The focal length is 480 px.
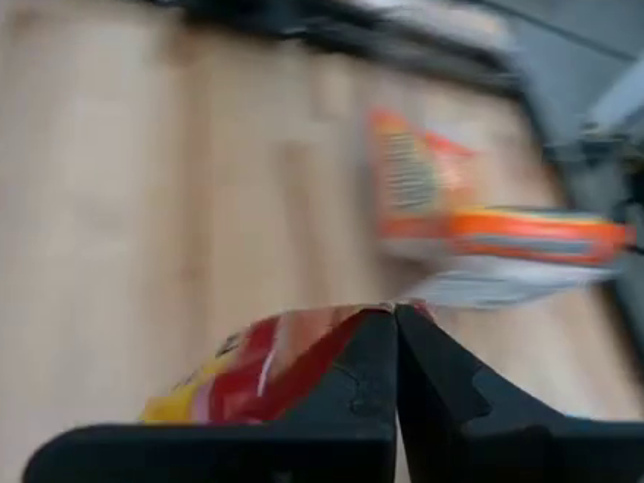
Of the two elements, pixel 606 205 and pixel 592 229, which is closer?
pixel 592 229

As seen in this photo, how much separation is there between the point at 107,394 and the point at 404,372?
221mm

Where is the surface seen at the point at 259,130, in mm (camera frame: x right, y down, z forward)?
(-50, -90, 394)

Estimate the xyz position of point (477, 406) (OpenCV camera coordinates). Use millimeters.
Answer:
(21, 22, 61)

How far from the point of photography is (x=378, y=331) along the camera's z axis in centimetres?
8.9

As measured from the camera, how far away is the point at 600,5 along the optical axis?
11.528 ft

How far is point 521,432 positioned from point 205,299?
27.5cm

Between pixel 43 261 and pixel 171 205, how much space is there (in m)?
0.08

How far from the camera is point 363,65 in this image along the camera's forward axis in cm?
49.6

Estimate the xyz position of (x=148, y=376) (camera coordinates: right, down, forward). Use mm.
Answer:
(-95, 75, 268)

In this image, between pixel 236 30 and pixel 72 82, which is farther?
pixel 236 30

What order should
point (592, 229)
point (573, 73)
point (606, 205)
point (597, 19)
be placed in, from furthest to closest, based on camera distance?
point (597, 19) > point (573, 73) > point (606, 205) > point (592, 229)

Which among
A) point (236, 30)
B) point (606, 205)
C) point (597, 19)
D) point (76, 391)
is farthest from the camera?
point (597, 19)

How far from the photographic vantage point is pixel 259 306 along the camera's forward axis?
0.32 meters

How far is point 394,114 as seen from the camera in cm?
47.4

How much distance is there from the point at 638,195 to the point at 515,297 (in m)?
2.24

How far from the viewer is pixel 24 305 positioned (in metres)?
0.26

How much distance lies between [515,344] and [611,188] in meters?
2.21

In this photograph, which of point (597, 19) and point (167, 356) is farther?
point (597, 19)

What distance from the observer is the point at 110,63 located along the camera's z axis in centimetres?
37.0

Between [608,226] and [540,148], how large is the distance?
26.2cm

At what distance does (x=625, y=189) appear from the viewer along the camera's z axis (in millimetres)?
2223

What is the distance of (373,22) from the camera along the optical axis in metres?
0.51
